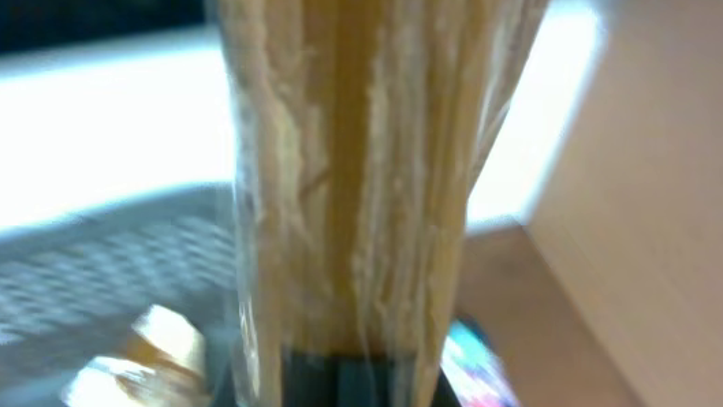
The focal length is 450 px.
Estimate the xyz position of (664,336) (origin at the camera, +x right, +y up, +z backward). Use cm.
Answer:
(36.2, -16.0, -54.1)

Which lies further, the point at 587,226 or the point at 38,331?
the point at 587,226

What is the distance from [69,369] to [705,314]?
2.465 ft

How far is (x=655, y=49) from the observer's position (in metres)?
0.476

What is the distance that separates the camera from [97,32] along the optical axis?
1.284 ft

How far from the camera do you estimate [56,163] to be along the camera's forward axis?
44.0 centimetres

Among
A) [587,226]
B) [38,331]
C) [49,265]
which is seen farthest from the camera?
[587,226]

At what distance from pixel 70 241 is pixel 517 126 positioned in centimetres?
56.0

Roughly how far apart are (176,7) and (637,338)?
66.0 cm

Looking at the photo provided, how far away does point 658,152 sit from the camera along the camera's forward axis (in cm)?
49.6

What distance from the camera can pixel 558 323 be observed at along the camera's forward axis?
0.668 meters

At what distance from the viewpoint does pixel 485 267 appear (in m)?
0.732

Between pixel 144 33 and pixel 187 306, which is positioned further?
pixel 187 306

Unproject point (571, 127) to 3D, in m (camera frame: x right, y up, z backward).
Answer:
(0.286, 0.103, -0.617)

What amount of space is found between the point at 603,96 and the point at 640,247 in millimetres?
190

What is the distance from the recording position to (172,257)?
513 millimetres

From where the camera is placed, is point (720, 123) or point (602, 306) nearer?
point (720, 123)

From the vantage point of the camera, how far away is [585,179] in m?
0.611

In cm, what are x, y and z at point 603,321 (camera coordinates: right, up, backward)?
(34.0, -16.7, -63.5)

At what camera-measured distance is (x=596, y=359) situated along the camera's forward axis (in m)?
0.632

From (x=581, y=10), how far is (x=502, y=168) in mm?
234

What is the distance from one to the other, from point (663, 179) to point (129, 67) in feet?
1.873

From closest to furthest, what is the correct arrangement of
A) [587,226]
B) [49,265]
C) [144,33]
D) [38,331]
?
[144,33] < [49,265] < [38,331] < [587,226]
